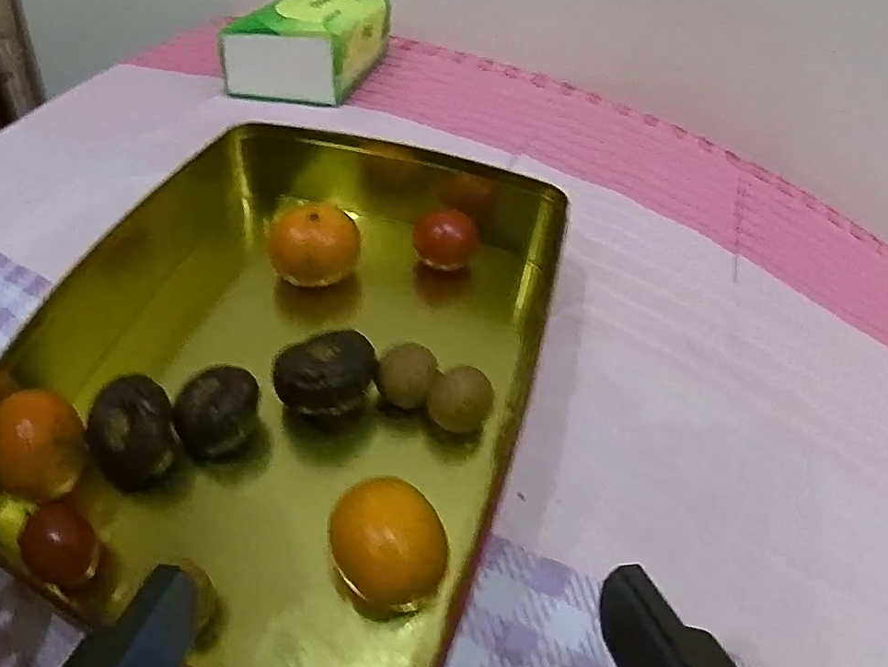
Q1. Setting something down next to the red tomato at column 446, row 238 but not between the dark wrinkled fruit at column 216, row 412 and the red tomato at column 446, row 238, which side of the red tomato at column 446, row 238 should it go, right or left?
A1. right

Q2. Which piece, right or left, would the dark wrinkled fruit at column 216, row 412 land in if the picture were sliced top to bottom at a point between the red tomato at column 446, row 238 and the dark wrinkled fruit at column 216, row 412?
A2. left

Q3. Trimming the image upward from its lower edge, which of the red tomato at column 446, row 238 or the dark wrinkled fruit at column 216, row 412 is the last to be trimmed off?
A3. the red tomato

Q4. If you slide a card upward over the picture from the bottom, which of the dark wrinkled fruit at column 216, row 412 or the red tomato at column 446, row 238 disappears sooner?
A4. the dark wrinkled fruit

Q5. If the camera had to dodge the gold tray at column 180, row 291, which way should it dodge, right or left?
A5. right

